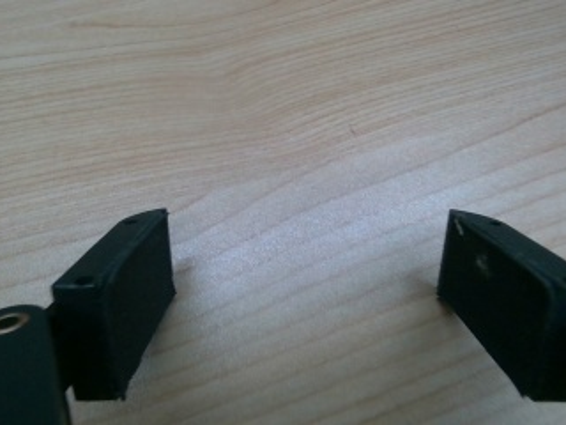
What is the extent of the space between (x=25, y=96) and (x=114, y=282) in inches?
4.22

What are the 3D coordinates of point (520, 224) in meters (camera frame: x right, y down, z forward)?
(0.071, 0.003, 0.117)

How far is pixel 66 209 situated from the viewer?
0.11 meters

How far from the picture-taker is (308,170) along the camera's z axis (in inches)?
4.82

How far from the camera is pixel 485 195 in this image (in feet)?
0.40

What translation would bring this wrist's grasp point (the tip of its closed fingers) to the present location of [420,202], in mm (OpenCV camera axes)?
(36, -10, 6)

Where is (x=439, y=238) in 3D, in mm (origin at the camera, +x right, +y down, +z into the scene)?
(46, 8, 114)

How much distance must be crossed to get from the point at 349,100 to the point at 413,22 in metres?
0.05

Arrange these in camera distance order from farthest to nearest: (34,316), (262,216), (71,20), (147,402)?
1. (71,20)
2. (262,216)
3. (147,402)
4. (34,316)

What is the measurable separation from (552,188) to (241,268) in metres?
0.10

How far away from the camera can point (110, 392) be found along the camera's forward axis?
0.07 metres

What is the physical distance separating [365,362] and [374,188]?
0.05 m

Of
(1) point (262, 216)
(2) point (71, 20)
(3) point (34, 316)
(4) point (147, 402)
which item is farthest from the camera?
(2) point (71, 20)

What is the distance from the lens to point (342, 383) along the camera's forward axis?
0.10m

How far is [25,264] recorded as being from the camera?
0.10m

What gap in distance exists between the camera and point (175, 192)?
0.382ft

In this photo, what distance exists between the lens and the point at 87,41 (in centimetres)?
14.5

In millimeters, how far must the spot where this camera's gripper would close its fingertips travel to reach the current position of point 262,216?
13

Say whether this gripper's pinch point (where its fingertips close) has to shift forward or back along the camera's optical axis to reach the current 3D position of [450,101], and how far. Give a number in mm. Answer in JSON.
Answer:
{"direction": "forward", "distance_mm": 26}

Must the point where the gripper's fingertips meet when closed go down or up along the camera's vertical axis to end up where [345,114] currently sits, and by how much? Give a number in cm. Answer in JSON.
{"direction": "up", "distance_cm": 4.1}

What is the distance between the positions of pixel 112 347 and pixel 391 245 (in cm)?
7.9

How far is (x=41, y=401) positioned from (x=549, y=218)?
13.4 centimetres

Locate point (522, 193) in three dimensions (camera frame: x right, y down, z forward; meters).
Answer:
(0.075, -0.006, 0.122)

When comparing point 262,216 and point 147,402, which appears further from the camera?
point 262,216

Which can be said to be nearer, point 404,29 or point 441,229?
point 441,229

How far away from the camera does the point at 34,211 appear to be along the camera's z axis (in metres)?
0.11

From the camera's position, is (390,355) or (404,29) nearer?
(390,355)
